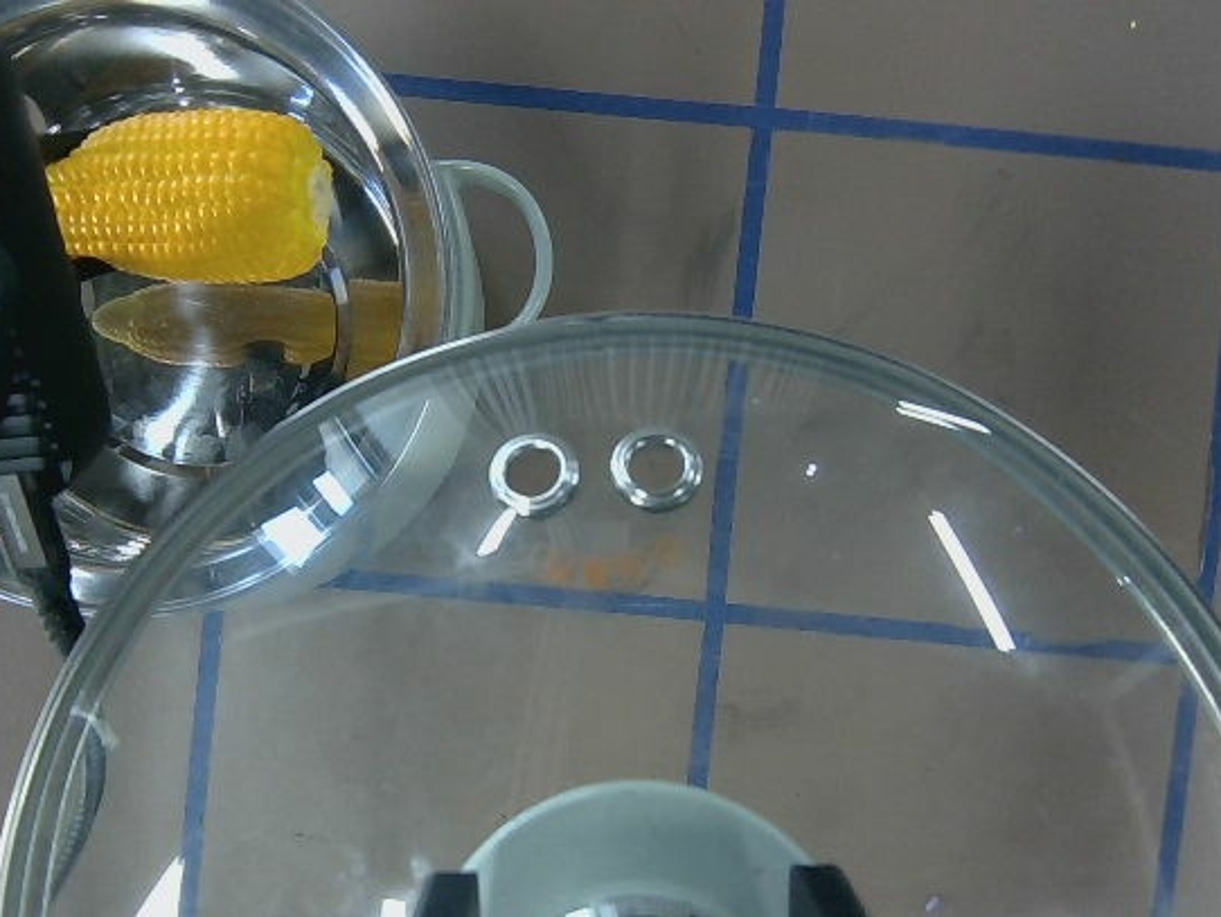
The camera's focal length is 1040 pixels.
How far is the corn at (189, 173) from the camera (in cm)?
30.8
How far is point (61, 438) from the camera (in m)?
0.218
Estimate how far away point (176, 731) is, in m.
0.458
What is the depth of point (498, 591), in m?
0.478
